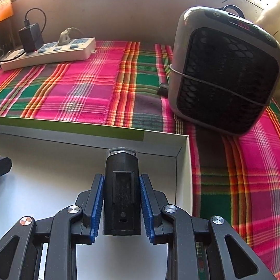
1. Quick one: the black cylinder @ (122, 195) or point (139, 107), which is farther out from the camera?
Point (139, 107).
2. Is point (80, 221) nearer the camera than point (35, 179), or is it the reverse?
Point (80, 221).
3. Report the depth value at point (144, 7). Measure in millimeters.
310 millimetres.
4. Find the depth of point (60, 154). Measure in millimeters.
146 millimetres.
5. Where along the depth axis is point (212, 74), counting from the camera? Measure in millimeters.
127 millimetres.
